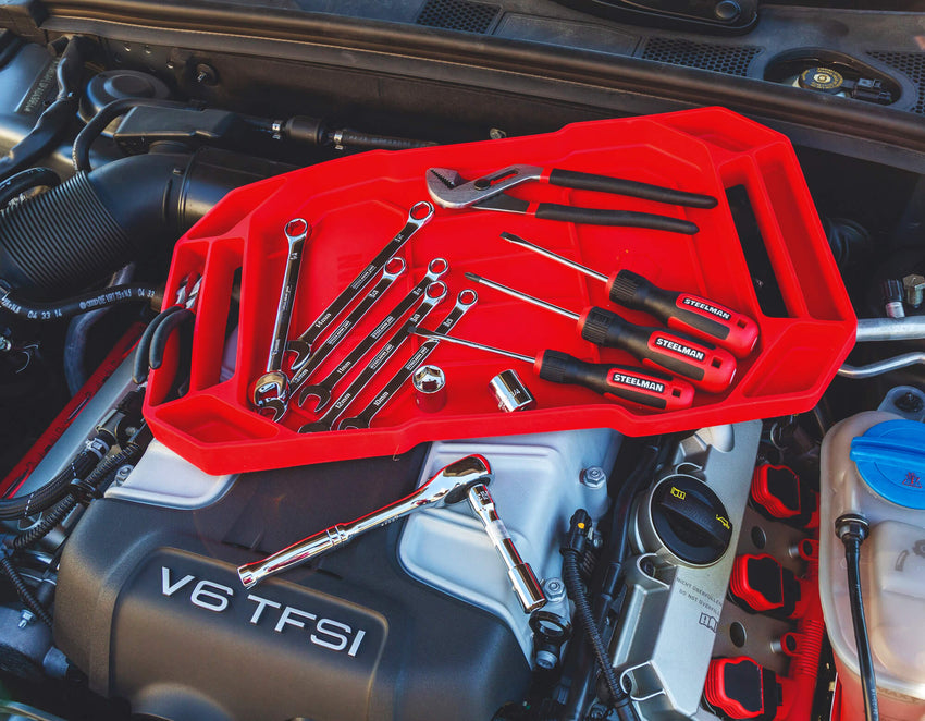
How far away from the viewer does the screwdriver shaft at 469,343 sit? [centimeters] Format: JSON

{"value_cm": 80.7}

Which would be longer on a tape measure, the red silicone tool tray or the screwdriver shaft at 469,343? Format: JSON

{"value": "red silicone tool tray"}

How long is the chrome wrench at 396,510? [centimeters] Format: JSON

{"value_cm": 18.1}

